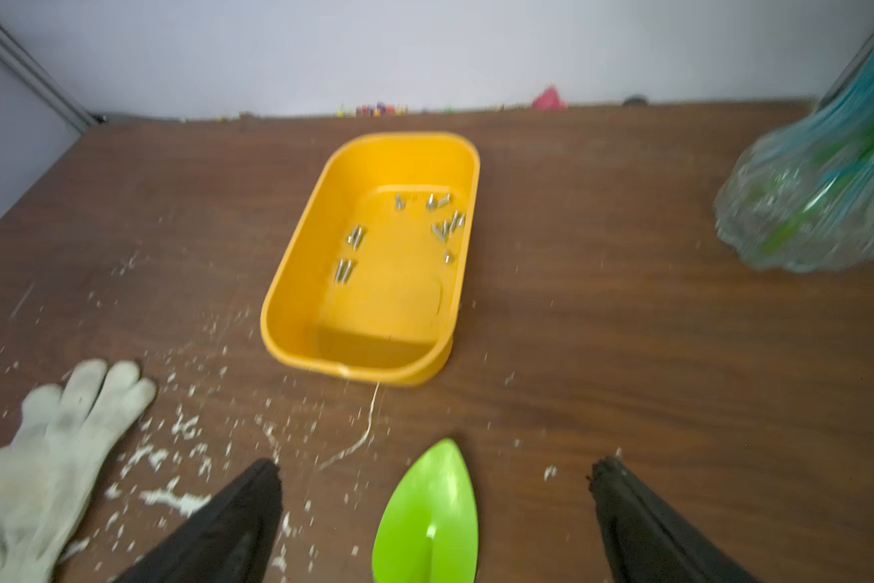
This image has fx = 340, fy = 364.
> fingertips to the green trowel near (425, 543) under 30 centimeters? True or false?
true
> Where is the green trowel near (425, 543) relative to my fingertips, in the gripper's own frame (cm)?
0.4 left, 17.0 down and 7.8 forward
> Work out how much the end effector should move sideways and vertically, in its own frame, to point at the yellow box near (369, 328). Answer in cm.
6.2 left and 8.8 down
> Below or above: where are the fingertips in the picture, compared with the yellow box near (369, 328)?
below
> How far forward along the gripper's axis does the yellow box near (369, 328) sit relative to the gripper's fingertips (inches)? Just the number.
8.6
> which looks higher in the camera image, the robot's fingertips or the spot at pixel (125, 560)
the robot's fingertips
